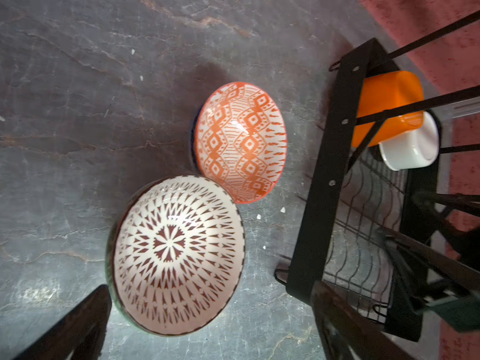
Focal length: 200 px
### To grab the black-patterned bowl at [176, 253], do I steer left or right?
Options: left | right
left

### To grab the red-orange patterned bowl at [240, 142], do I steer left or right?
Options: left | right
right

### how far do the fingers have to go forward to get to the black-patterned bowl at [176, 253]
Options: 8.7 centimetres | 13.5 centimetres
8.7 centimetres

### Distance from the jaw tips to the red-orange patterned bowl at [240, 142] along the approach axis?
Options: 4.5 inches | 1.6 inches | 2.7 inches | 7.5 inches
7.5 inches

